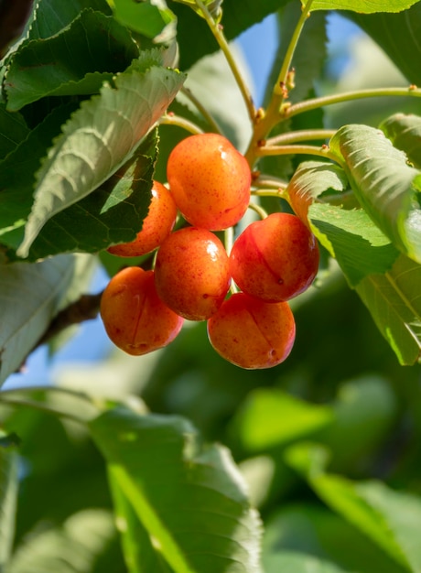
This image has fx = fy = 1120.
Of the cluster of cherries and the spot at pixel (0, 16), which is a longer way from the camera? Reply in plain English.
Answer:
In this photo, of the cluster of cherries and the spot at pixel (0, 16), the more distant one is the spot at pixel (0, 16).
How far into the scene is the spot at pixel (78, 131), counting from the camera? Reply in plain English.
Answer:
The range from the camera to the spot at pixel (78, 131) is 21.2 cm.
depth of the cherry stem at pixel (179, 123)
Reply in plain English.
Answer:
The photo places the cherry stem at pixel (179, 123) at a depth of 27.9 cm.
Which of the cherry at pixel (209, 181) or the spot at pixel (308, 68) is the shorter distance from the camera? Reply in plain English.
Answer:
Depth-wise, of the cherry at pixel (209, 181) and the spot at pixel (308, 68), the nearer is the cherry at pixel (209, 181).
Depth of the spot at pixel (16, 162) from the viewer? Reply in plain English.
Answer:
The camera is separated from the spot at pixel (16, 162) by 23.8 cm.
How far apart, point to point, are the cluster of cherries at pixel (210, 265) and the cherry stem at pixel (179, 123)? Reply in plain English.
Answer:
The segment joining the cluster of cherries at pixel (210, 265) and the cherry stem at pixel (179, 123) has a length of 5.1 cm.
